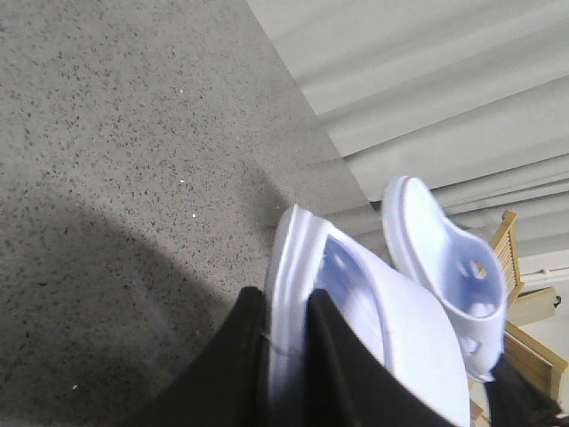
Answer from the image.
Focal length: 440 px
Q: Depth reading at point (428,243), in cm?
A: 37.4
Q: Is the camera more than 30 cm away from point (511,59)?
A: yes
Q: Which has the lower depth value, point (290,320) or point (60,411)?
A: point (290,320)
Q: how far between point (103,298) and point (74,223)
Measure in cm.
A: 4.4
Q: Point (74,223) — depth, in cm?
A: 24.0
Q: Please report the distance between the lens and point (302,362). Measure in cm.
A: 9.9
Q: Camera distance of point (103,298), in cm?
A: 24.6
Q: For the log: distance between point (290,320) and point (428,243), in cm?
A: 29.6
